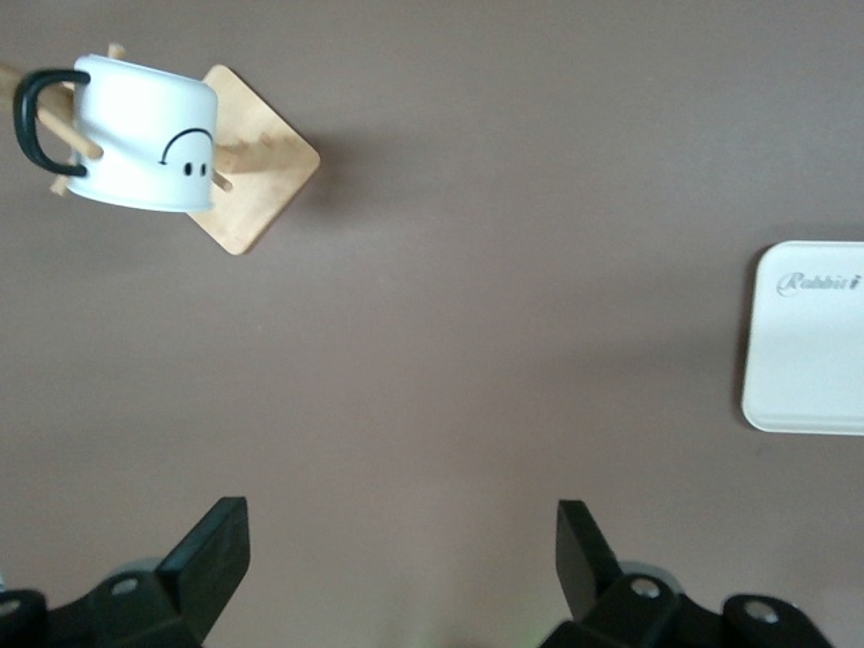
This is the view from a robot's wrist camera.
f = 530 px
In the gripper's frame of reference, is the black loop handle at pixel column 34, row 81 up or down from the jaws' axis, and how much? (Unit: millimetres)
up by 189 mm
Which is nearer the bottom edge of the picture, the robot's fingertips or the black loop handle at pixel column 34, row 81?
the robot's fingertips
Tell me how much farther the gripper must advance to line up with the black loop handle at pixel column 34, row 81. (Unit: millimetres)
approx. 143 mm
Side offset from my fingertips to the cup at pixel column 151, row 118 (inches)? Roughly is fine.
left by 6 in
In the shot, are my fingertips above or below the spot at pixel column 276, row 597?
above
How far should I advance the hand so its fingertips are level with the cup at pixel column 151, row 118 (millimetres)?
approx. 169 mm
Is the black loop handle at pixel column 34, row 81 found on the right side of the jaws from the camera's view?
no
